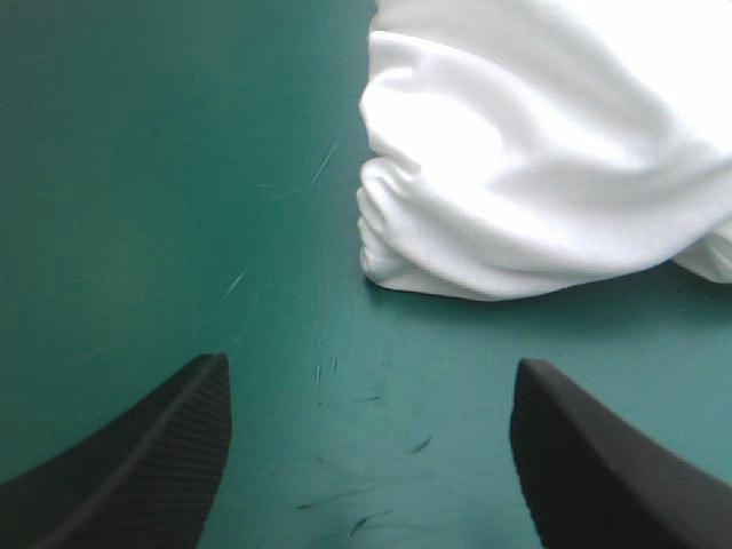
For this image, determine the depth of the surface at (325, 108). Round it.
Maybe 0.29 m.
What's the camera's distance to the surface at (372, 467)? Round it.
0.19 m or so.
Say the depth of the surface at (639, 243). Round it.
Roughly 0.17 m.
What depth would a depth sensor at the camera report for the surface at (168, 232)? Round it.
That's 0.25 m.
